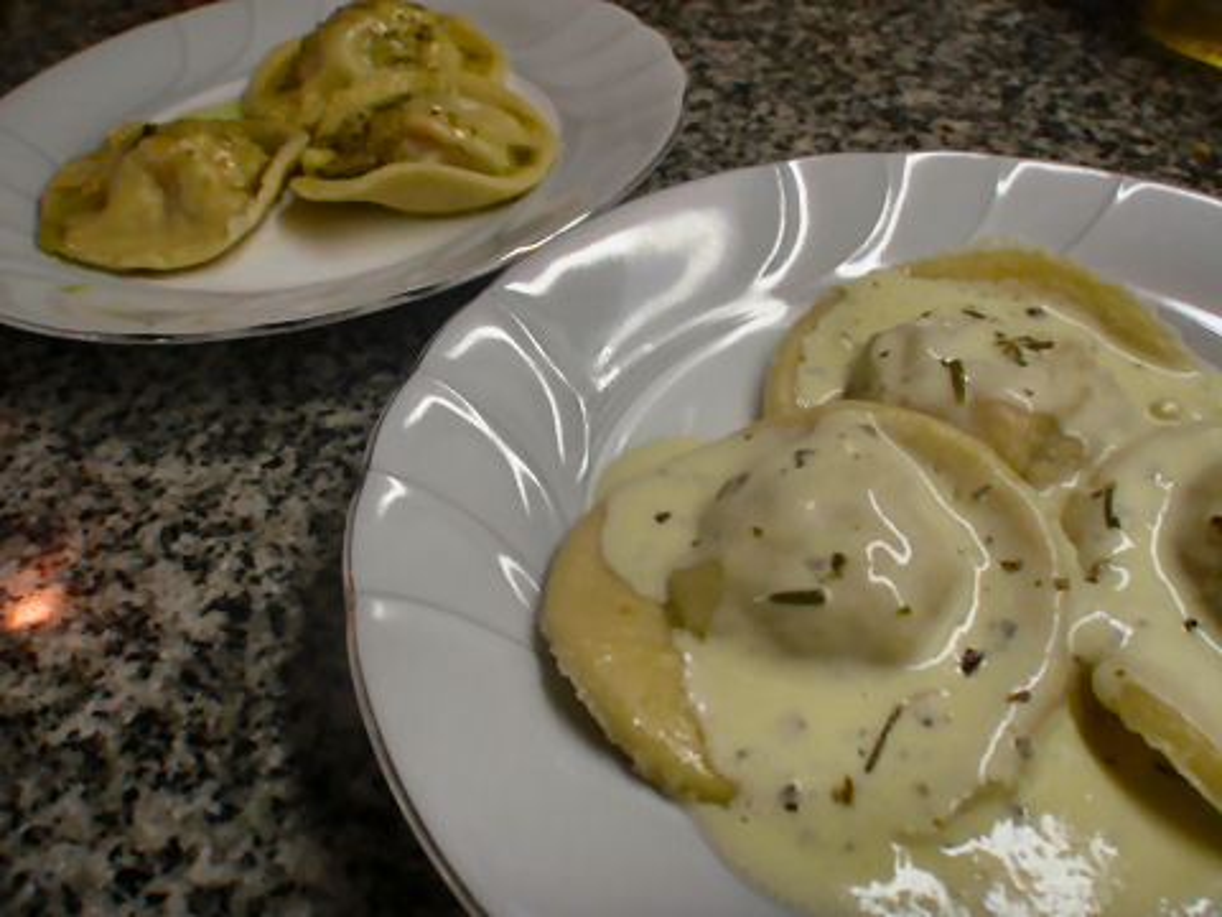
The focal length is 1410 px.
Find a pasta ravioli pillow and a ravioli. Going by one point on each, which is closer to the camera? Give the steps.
Pasta ravioli pillow: at (999, 355), depth ≈ 25.6 cm
Ravioli: at (828, 607), depth ≈ 21.9 cm
Depths: 21.9 < 25.6
Answer: ravioli
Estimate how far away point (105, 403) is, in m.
0.287
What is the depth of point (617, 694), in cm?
21.4
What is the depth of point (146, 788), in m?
0.226
